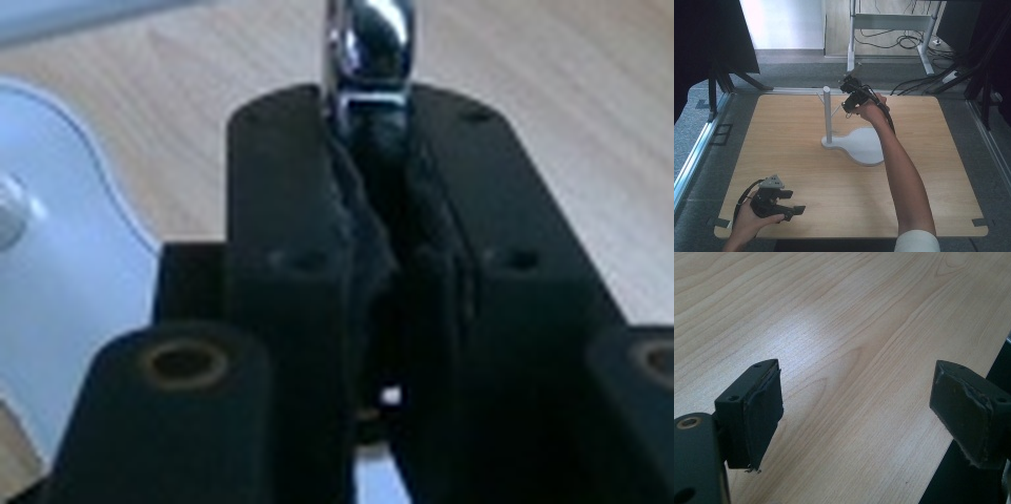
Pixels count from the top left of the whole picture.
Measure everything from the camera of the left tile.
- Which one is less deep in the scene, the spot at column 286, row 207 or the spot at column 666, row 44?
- the spot at column 286, row 207
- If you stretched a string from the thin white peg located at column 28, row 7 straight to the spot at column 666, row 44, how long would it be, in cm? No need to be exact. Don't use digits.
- twenty centimetres
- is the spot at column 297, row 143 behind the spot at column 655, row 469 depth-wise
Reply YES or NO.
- YES
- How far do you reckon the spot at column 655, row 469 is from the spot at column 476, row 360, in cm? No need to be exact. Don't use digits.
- two centimetres
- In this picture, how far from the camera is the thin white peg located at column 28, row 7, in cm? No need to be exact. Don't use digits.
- ten centimetres
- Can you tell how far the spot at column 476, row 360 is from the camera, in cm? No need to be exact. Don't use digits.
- eight centimetres
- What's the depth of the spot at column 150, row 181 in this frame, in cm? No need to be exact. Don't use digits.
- twenty-six centimetres
